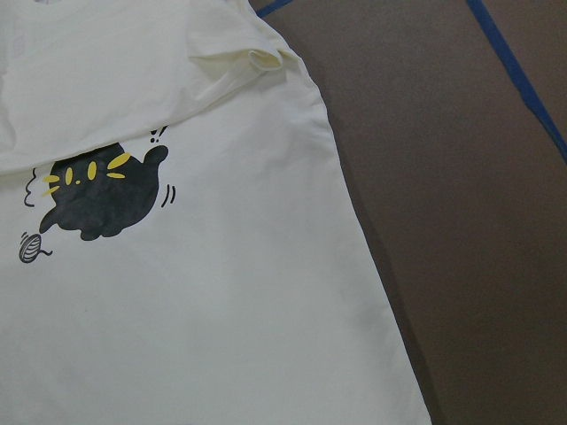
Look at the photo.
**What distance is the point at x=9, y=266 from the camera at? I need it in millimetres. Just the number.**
421

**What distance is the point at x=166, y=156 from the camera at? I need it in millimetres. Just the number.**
387

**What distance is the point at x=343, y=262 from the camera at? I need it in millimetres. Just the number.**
308

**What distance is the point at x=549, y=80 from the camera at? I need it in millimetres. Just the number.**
291

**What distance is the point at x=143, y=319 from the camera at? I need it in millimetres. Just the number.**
354

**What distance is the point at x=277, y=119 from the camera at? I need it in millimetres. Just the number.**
356

